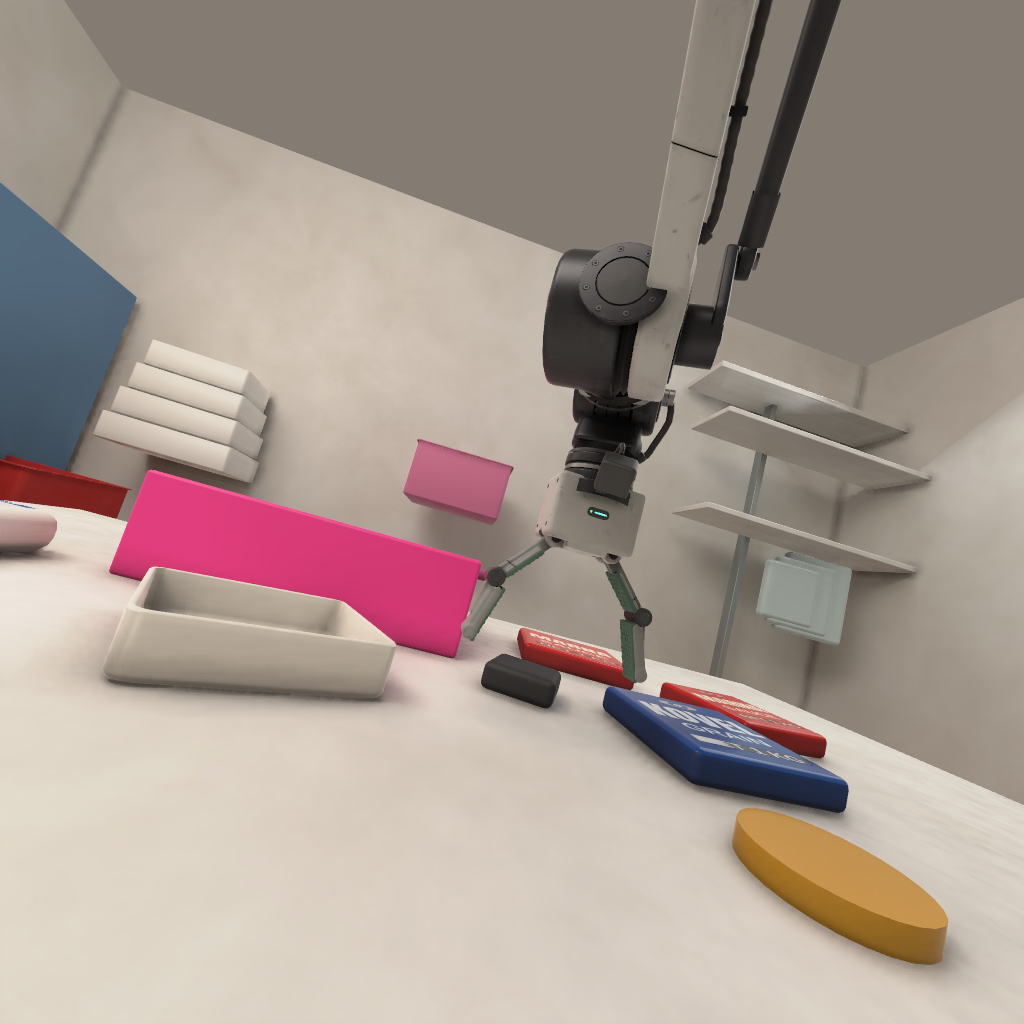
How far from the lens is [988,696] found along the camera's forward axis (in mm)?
1636

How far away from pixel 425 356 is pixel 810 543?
196.5 centimetres

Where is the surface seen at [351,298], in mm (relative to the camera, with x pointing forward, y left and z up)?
(2186, 772, 1028)

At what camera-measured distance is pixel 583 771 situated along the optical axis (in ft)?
1.099

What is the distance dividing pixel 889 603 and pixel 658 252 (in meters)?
2.521

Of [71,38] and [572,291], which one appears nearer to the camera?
[572,291]

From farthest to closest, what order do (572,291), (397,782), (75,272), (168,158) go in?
(168,158) > (75,272) > (572,291) > (397,782)

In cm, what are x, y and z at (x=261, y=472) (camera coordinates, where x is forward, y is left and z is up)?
(205.1, 113.1, 17.8)

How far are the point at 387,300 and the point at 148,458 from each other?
1284mm

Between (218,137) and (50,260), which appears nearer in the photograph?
(50,260)

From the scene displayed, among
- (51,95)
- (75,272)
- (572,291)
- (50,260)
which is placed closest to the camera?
(572,291)

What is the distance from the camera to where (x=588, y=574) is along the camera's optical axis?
2.250 metres

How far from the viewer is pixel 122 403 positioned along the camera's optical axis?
1.675 metres

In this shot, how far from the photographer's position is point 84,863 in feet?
0.479

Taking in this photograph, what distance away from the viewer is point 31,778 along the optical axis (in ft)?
0.578

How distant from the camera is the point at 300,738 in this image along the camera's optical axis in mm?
267

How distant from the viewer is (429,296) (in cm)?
224.8

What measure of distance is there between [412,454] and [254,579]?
5.445 feet

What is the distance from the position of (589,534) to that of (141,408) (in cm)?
199.0

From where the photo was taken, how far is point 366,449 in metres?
2.133

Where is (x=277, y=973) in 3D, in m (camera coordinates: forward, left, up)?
(0.128, 0.066, -0.130)

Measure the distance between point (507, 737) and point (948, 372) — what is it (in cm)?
282.6
